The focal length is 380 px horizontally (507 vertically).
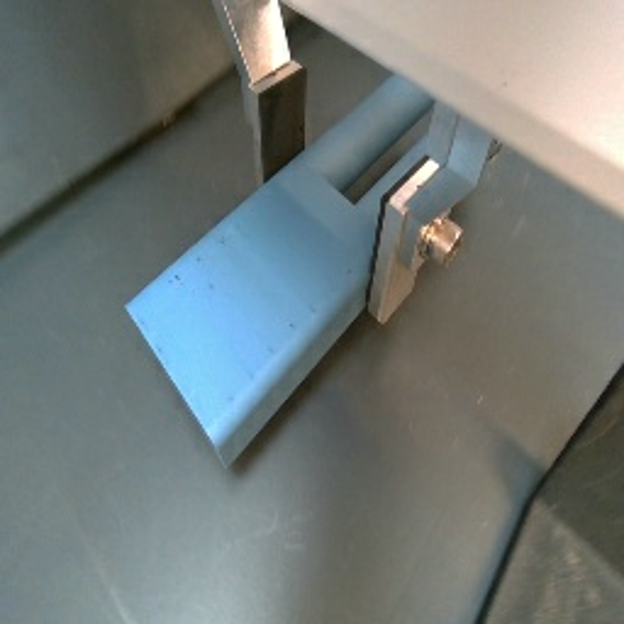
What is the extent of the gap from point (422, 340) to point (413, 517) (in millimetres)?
51

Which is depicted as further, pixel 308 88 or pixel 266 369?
pixel 308 88

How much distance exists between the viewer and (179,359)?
0.121m

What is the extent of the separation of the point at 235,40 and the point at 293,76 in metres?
0.024

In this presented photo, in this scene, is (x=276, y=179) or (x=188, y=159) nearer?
(x=276, y=179)

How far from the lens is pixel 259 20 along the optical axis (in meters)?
0.135

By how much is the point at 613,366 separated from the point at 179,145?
0.209 metres

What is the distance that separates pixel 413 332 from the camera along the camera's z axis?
151mm

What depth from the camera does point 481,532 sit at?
0.119 metres

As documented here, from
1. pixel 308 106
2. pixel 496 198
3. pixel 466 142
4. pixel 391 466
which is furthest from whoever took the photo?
pixel 308 106

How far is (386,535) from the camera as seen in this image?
120 millimetres

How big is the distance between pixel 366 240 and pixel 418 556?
0.081 metres

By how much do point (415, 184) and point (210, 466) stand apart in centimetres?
9.5

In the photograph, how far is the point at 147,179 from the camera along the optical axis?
0.190m

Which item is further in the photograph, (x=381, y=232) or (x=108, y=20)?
(x=108, y=20)

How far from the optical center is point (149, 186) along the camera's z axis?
0.615 ft

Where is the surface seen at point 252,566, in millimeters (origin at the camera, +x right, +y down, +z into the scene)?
(-16, 58, 116)

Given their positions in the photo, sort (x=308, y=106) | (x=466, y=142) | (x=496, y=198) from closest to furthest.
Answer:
(x=466, y=142), (x=496, y=198), (x=308, y=106)

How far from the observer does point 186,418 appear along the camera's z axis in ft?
0.449

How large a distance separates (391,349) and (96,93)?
0.537ft

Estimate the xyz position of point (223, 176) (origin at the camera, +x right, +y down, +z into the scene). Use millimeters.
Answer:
(-41, -51, 190)

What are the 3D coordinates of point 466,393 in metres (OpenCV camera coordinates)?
(0.059, 0.022, 0.139)

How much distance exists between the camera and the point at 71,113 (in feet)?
0.576
